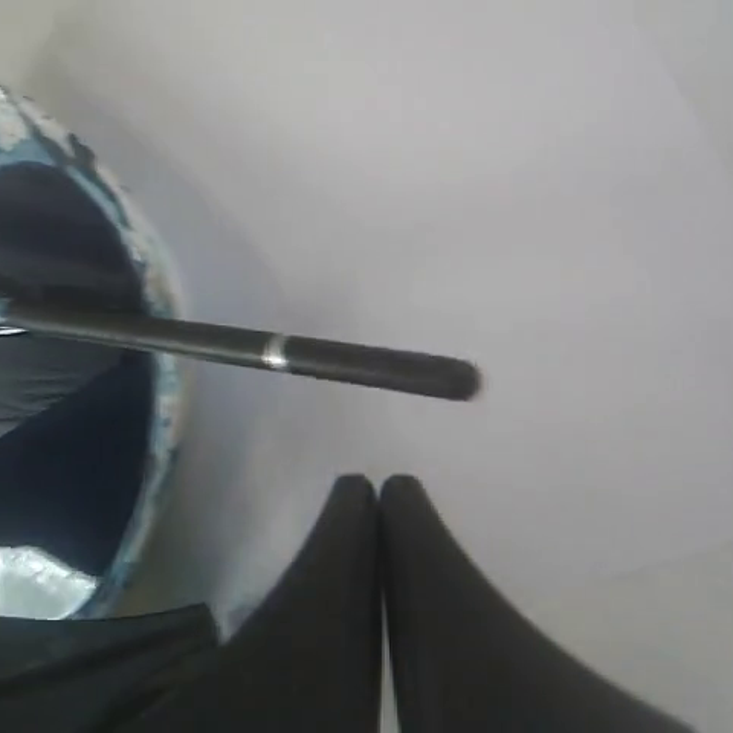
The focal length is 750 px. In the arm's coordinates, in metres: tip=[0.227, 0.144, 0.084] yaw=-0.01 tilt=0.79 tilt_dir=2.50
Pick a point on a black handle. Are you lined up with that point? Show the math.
Black handle: pixel (445, 377)
Going straight down, the gripper lands at: (581, 496)
Error right in the picture ≈ -0.005 m
Error up in the picture ≈ 0.028 m
Picture right, in the arm's axes = (cos(yaw), sin(yaw)) = (cos(-0.01), sin(-0.01)) = (1.000, -0.010)
Picture up, in the arm's axes = (-sin(yaw), cos(yaw)) = (0.010, 1.000)
Move = error right × picture right + error up × picture up = -0.005 × (1.000, -0.010) + 0.028 × (0.010, 1.000) = (-0.005, 0.028) m
Goal = tip + move = (0.227, 0.144) + (-0.005, 0.028) = (0.222, 0.172) m
Length of the move = √((-0.005)² + 0.028²) = 0.028 m
Lined up (within 0.02 m)? 0.028 ≥ 0.02, so no
